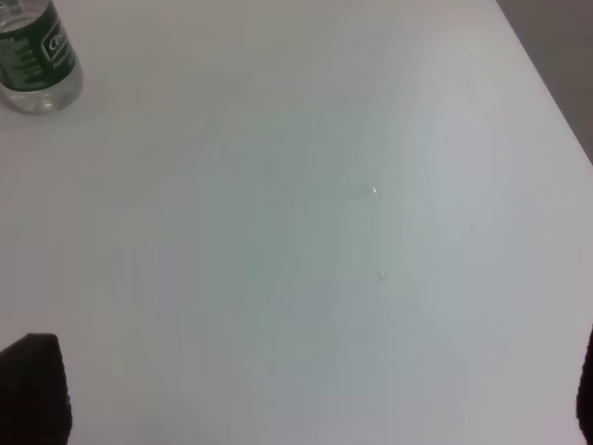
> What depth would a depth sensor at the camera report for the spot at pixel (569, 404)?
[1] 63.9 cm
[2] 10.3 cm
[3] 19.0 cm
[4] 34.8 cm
[4] 34.8 cm
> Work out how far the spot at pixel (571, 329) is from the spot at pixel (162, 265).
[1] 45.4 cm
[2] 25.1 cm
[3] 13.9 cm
[2] 25.1 cm
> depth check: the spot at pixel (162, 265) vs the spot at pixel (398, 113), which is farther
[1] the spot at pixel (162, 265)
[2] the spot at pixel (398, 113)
[2] the spot at pixel (398, 113)
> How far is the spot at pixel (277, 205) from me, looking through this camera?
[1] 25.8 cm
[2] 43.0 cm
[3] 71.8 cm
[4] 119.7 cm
[2] 43.0 cm
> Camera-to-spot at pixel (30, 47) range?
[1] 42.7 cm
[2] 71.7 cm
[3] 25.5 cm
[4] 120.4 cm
[1] 42.7 cm
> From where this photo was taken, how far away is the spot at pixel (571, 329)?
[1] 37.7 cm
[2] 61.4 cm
[1] 37.7 cm
